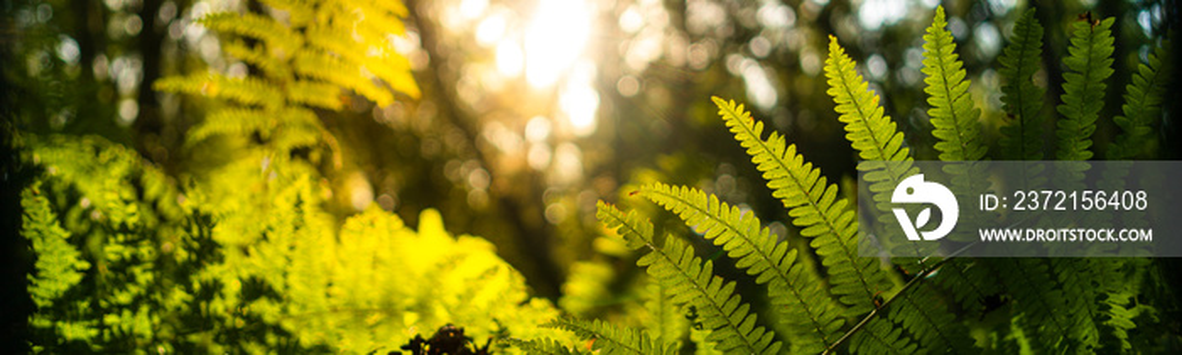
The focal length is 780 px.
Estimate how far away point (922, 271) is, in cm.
33.9
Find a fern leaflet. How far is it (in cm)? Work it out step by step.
Position in the image: (811, 208)
Opposite edges: (720, 98), (873, 306)
Span in pixels = √((873 - 720)² + (306 - 98)²) = 258 px
Actual span ≈ 11.0 cm
Distance = focal length × actual span / span in pixels = 780 × 11.0 / 258 = 33.3 cm
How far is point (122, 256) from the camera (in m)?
0.384
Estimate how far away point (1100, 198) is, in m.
0.352
